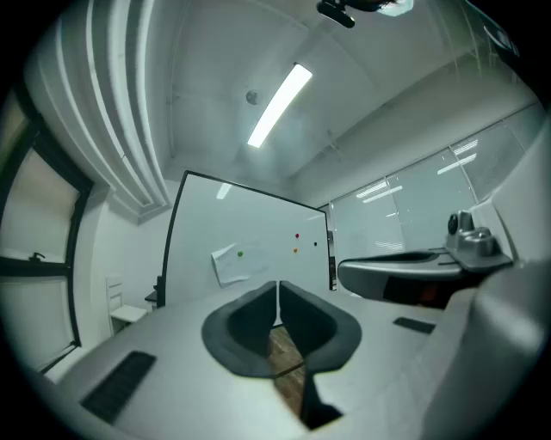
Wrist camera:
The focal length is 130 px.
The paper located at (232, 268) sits 64.6 cm from the camera.
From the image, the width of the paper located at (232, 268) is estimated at 21.0 cm.
